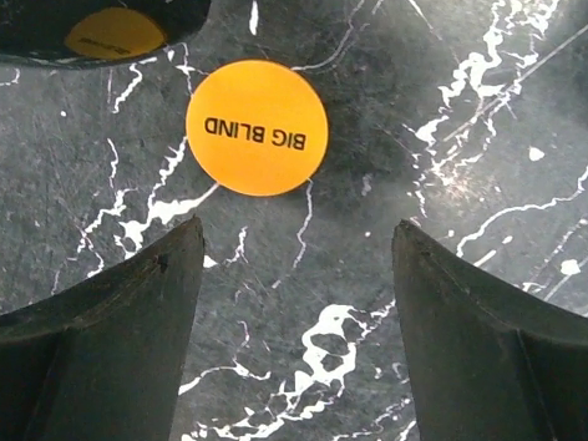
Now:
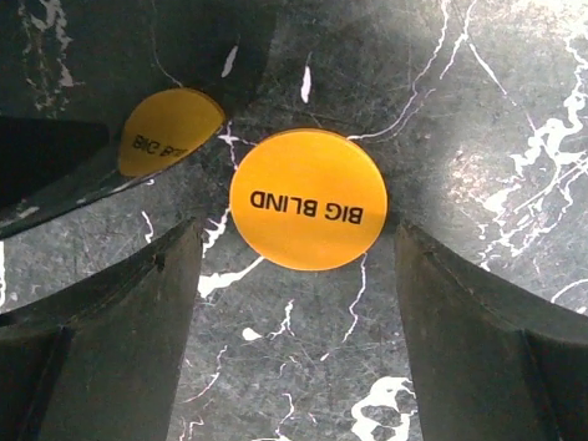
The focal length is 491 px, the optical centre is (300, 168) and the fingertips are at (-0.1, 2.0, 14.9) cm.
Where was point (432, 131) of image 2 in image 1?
[367, 63]
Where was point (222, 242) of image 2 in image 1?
[180, 169]
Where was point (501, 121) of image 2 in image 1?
[428, 54]
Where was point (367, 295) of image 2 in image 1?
[313, 222]
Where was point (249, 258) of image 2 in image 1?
[206, 185]
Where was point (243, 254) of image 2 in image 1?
[200, 181]
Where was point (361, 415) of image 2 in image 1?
[311, 343]
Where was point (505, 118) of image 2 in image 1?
[431, 52]
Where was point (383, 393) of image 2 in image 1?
[330, 320]
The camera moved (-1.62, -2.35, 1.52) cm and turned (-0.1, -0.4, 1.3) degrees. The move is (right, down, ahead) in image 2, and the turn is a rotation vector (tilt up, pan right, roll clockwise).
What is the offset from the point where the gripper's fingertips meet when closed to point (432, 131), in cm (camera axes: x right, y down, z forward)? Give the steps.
In image 1: (367, 63)
Lens distortion: small
Without the rotation = (367, 63) rotated by (0.1, 0.4, -1.3) degrees = (368, 60)
Shift in y = 60 - 131 = -71 px
Pixels from centre = 60 - 168 = -108 px
Depth = (focal length · move down - pixels from centre · move ahead) / shift = (491 · (-2.35) - (-108) · 1.52) / (-71) = (-1153.85 - (-164.16)) / (-71) = -989.69 / (-71) = 13.9 cm
Right of the camera = (x - centre x) · depth / focal length = (432 - 300) · 13.9 / 491 = 3.7 cm
Down from the camera = (y - centre y) · depth / focal length = (131 - 168) · 13.9 / 491 = -1.0 cm
From the fingertips = (right, down, depth) - fingertips = (3.7, -1.0, 13.9) - (-0.1, 2.0, 14.9) = (3.8, -3.0, -1.0) cm
Between the fingers? no
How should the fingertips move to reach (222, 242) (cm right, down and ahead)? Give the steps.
In image 1: (180, 169)
Lens distortion: small
Without the rotation = (180, 169) rotated by (0.1, 0.4, -1.3) degrees = (184, 171)
Shift in y = 171 - 242 = -71 px
Pixels from centre = 171 - 168 = 3 px
Depth = (focal length · move down - pixels from centre · move ahead) / shift = (491 · (-2.35) - 3 · 1.52) / (-71) = (-1153.85 - 4.56) / (-71) = -1158.41 / (-71) = 16.3 cm
Right of the camera = (x - centre x) · depth / focal length = (222 - 300) · 16.3 / 491 = -2.6 cm
Down from the camera = (y - centre y) · depth / focal length = (242 - 168) · 16.3 / 491 = 2.5 cm
From the fingertips = (right, down, depth) - fingertips = (-2.6, 2.5, 16.3) - (-0.1, 2.0, 14.9) = (-2.5, 0.5, 1.4) cm
Between the fingers? maybe
